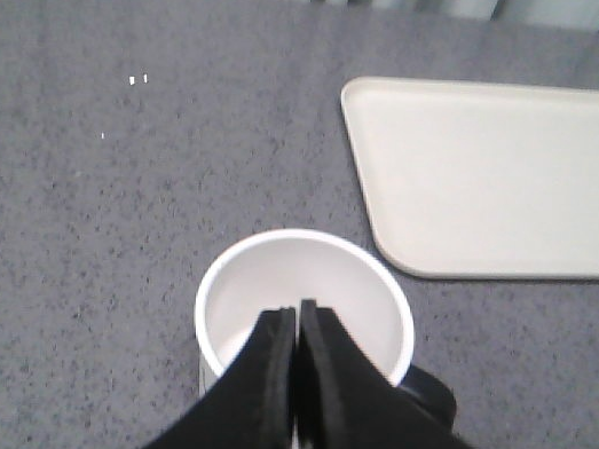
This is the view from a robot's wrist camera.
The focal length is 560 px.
Question: which one is more distant the point at column 448, row 401 or the point at column 561, row 23
Answer: The point at column 561, row 23

Question: which one is more distant the point at column 226, row 72 or the point at column 265, row 323
Answer: The point at column 226, row 72

Question: which one is more distant the point at column 472, row 258 or the point at column 116, row 18
Answer: The point at column 116, row 18

Question: Kindly provide the distance between the point at column 265, row 323 and the point at column 116, row 18. Answer in centimetres. Round it.
Answer: Roughly 49 cm

Question: How far away from the viewer does the point at column 598, row 289 sit in centimetres? Round it.
Answer: Roughly 39 cm

Question: How far is it from the point at column 226, row 72 over to the point at column 448, row 401 in centimetres? Round it.
Answer: Roughly 35 cm

Question: What's the distance between the point at column 561, row 23 and the point at column 472, row 258 in centimetres? Round it.
Answer: Roughly 42 cm

